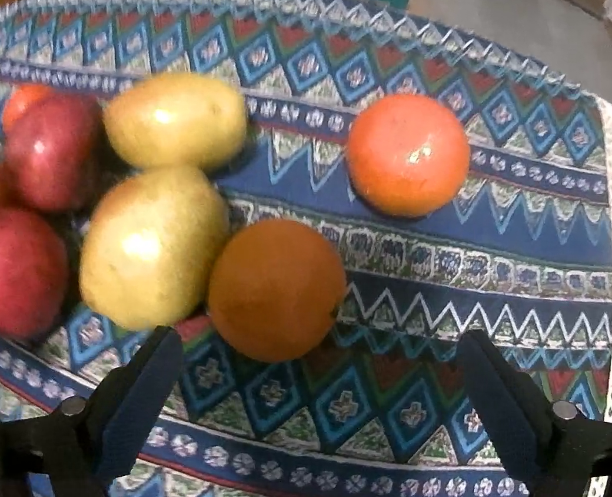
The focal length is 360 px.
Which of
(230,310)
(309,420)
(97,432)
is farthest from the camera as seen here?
(309,420)

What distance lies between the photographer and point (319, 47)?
230 mm

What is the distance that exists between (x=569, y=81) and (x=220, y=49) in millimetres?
278

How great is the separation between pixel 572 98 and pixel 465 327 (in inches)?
8.07

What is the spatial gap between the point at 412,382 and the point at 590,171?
7.93 inches

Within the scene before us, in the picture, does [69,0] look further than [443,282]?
Yes

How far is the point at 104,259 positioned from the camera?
136 mm

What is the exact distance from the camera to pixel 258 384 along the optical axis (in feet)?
0.570

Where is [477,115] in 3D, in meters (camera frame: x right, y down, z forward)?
(0.121, -0.094, 0.225)

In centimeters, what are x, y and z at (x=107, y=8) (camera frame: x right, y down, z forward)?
(-17.6, -20.7, 23.1)

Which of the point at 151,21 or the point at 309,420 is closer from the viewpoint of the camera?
the point at 309,420

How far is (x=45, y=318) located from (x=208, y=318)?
91 millimetres

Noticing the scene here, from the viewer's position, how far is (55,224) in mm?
194

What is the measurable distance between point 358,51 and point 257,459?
0.861ft

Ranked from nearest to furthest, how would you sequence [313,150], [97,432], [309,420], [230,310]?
[97,432] → [230,310] → [309,420] → [313,150]

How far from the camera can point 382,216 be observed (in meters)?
0.207

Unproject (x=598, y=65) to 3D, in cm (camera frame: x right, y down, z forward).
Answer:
(99.6, -61.7, 81.9)

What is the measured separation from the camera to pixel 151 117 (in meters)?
0.159

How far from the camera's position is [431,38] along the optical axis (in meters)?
0.227

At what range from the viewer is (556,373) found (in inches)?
6.57

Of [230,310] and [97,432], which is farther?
[230,310]

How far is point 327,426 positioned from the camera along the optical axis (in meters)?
0.167

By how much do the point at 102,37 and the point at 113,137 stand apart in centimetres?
15.0
